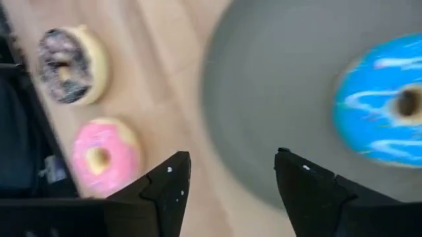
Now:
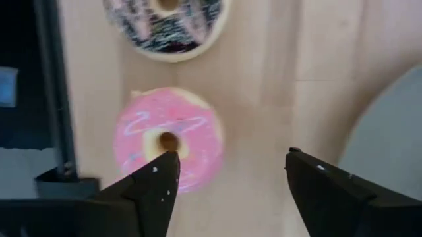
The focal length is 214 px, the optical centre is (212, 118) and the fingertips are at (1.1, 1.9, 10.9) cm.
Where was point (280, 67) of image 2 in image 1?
[155, 73]
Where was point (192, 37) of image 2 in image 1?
[83, 84]
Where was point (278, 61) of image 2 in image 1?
[152, 70]
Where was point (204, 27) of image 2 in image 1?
[85, 75]
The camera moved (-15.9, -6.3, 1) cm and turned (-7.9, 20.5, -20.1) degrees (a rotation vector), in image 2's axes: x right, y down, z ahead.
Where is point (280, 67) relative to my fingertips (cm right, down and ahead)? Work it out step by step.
In image 1: (155, 73)
Lens distortion: small
Corrected for the turn = (155, 73) rotated by (7.9, -20.5, 20.1) degrees = (87, -6)
Parallax in x = 87 - 280 = -193 px
Pixels from centre = 87 - 212 = -125 px
Depth = (focal length · move right - pixels from centre · move ahead) / parallax = (214 · (-15.9) - (-125) · 1) / (-193) = (-3402.6 - (-125)) / (-193) = -3277.6 / (-193) = 17.0 cm
Right of the camera = (x - centre x) · depth / focal length = (280 - 212) · 17.0 / 214 = 5.4 cm
Down from the camera = (y - centre y) · depth / focal length = (67 - 118) · 17.0 / 214 = -4.1 cm
Offset = (right, down, depth) - fingertips = (5.4, -4.1, 17.0) - (1.1, 1.9, 10.9) = (4.3, -6.0, 6.1) cm
Would the fingertips close on that exact spot? no
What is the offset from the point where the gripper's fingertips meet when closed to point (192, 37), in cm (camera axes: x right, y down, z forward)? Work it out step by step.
In image 1: (83, 84)
Lens distortion: small
Corrected for the turn = (83, 84) rotated by (7.9, -20.5, 20.1) degrees = (-31, -44)
Parallax in x = -31 - 192 = -223 px
Pixels from centre = -31 - 212 = -243 px
Depth = (focal length · move right - pixels from centre · move ahead) / parallax = (214 · (-15.9) - (-243) · 1) / (-223) = (-3402.6 - (-243)) / (-223) = -3159.6 / (-223) = 14.2 cm
Right of the camera = (x - centre x) · depth / focal length = (192 - 212) · 14.2 / 214 = -1.3 cm
Down from the camera = (y - centre y) · depth / focal length = (37 - 118) · 14.2 / 214 = -5.4 cm
Offset = (right, down, depth) - fingertips = (-1.3, -5.4, 14.2) - (1.1, 1.9, 10.9) = (-2.4, -7.3, 3.3) cm
Would the fingertips close on that exact spot? no
